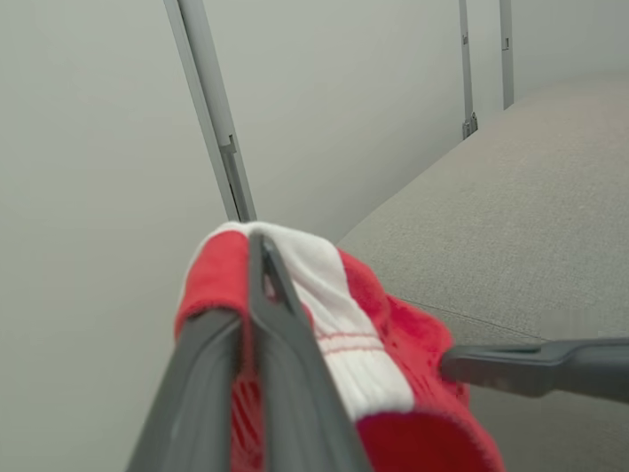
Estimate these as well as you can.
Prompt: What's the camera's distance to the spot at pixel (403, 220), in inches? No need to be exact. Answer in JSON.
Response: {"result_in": 26}

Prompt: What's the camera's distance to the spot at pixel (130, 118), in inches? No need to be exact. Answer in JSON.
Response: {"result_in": 24}

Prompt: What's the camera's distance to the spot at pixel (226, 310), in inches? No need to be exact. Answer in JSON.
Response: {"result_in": 3}

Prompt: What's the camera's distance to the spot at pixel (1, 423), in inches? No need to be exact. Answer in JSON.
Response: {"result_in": 20}

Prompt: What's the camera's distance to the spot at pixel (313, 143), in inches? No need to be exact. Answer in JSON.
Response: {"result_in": 38}

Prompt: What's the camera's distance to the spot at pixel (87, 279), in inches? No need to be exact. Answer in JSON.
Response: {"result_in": 23}

